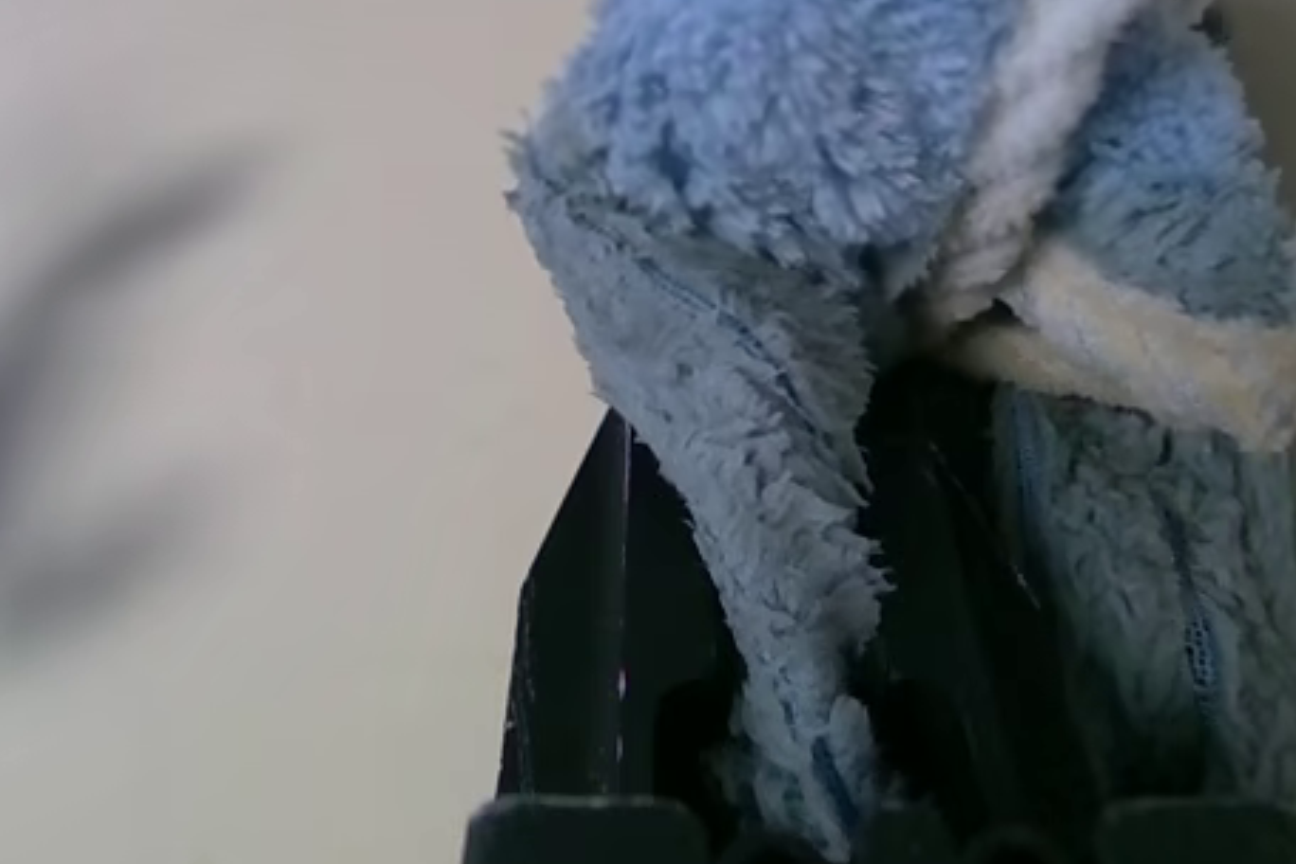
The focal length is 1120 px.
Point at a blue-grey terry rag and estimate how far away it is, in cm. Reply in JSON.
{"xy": [893, 100], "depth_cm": 9.0}
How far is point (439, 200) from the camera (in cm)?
21.1
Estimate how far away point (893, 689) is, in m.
0.078
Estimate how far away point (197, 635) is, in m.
0.208
